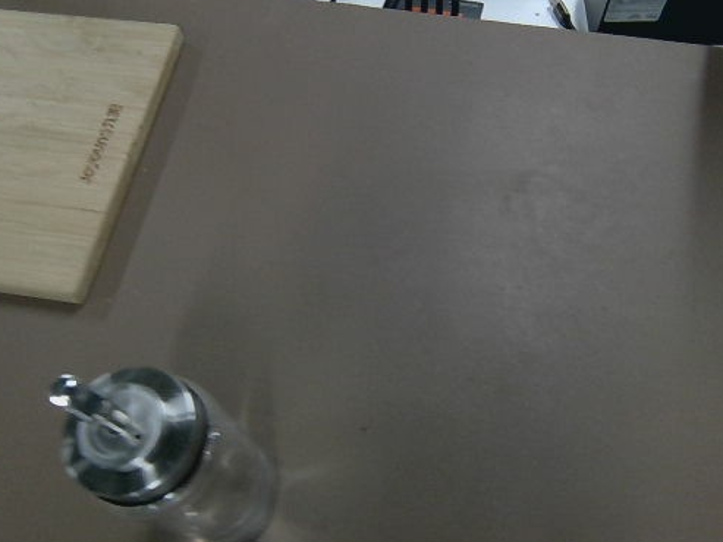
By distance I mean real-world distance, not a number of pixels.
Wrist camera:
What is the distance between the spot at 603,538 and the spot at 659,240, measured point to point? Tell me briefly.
roughly 7.9 inches
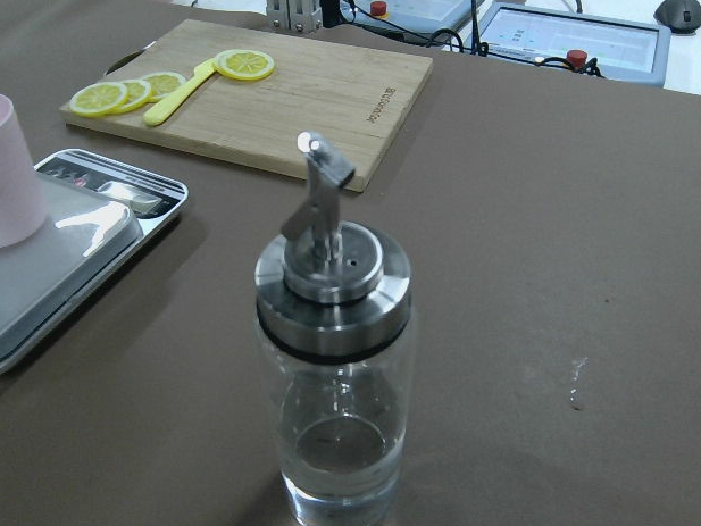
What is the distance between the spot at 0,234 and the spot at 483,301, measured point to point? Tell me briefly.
roughly 13.0 inches
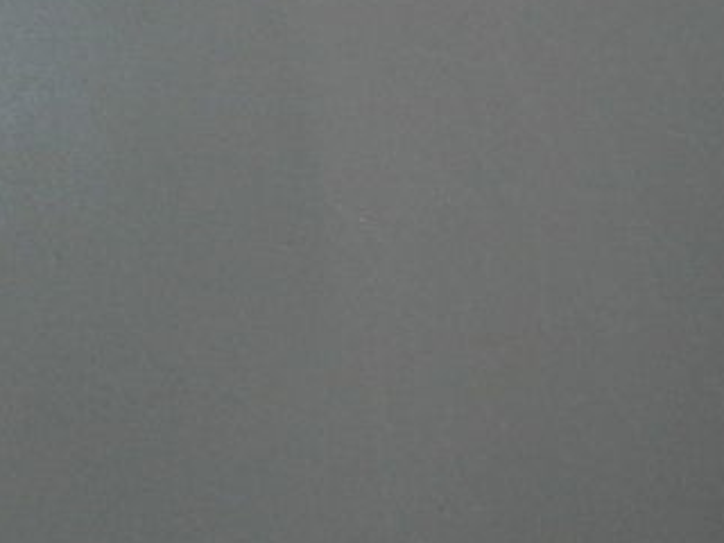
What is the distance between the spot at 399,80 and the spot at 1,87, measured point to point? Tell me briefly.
roughly 5.5 inches
